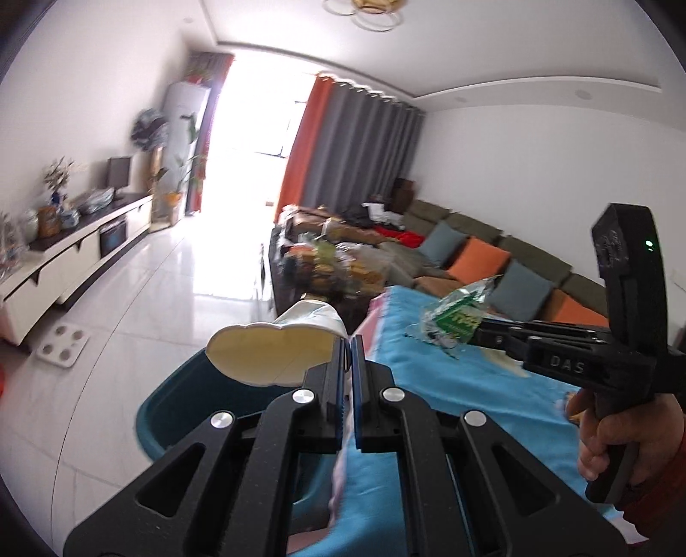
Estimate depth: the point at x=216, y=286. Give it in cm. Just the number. 176.0
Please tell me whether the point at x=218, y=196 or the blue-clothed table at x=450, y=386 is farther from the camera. point at x=218, y=196
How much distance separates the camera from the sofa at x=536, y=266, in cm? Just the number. 161.9
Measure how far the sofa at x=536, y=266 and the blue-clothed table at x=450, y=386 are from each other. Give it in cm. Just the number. 190.9
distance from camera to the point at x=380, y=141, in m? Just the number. 3.583
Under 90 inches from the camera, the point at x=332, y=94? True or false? False
